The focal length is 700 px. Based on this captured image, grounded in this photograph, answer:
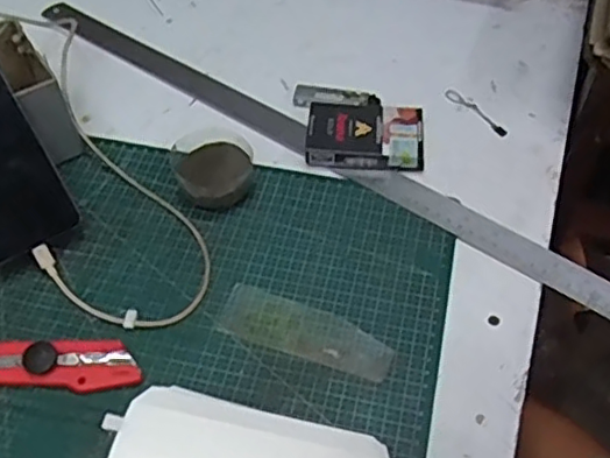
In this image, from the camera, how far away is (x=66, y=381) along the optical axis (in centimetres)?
46.8

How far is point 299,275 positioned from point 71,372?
0.564 ft

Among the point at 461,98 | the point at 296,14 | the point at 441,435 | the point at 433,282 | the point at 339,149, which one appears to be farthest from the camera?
the point at 296,14

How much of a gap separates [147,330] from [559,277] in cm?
30.3

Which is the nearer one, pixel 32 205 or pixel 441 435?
pixel 441 435

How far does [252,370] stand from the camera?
477 millimetres

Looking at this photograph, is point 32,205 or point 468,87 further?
point 468,87

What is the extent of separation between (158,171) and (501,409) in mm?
333

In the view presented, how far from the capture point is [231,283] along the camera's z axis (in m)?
0.522

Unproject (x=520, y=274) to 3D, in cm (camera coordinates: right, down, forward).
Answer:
(16.3, 3.4, 52.3)

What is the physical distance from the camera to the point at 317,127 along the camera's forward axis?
1.970 feet

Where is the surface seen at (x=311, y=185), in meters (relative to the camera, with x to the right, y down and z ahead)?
(0.005, -0.036, 0.583)

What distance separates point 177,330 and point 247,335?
0.050 metres

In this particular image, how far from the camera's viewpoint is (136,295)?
20.32 inches

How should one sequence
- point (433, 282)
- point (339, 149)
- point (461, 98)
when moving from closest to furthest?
1. point (433, 282)
2. point (339, 149)
3. point (461, 98)

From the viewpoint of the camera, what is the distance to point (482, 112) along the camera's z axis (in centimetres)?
63.8

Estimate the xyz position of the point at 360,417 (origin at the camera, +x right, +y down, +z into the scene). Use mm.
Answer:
(36, 123, 455)

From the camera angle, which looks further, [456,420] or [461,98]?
[461,98]

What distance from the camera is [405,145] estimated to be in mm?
582

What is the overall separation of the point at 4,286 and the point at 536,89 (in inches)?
19.38

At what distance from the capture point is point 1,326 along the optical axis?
19.84 inches

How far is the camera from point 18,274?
1.743 ft

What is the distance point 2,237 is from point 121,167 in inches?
4.81
